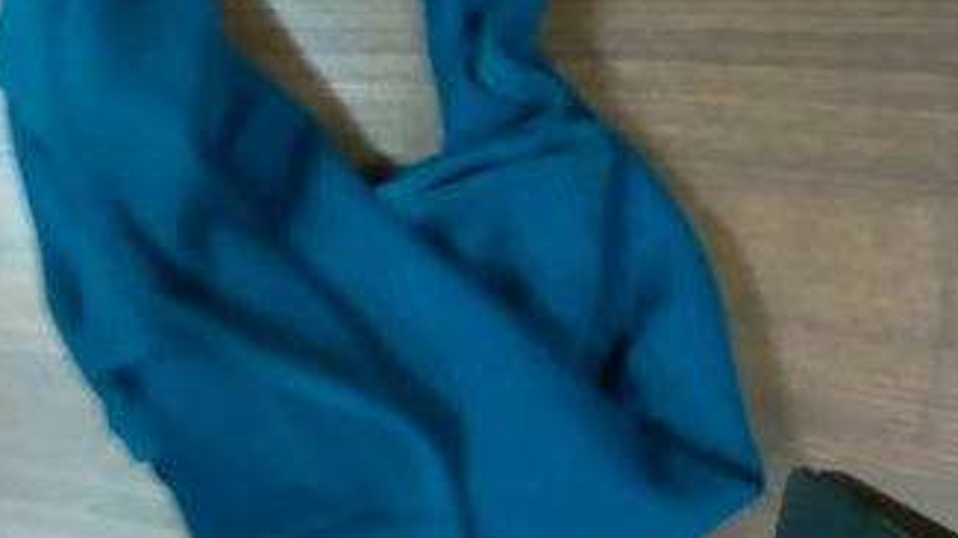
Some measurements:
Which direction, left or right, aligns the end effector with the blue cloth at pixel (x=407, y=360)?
Right

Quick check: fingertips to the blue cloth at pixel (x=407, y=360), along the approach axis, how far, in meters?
Approximately 0.24 m

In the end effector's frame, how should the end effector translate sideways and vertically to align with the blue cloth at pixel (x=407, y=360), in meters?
0.02 m to the right; 0.16 m down

